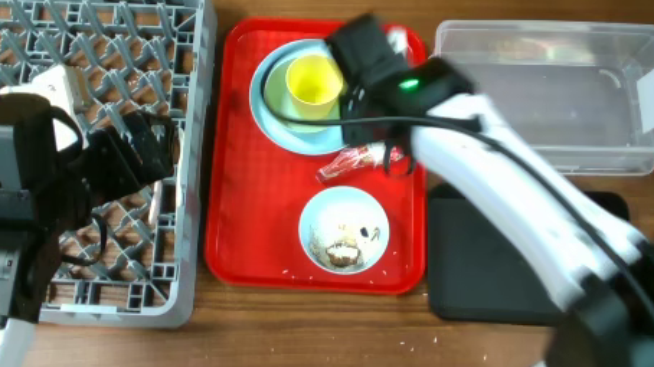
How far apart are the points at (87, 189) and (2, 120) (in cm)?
11.8
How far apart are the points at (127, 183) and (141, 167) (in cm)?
2.2
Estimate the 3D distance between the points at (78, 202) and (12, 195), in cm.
7.9
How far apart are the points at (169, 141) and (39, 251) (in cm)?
21.3
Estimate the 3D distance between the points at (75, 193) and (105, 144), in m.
0.056
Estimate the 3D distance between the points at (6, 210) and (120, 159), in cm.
12.4
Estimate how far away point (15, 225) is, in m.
0.497
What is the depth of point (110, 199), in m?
0.614
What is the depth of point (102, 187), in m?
0.594
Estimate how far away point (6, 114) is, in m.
0.481
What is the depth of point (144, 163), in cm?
61.0
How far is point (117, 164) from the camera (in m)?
0.595
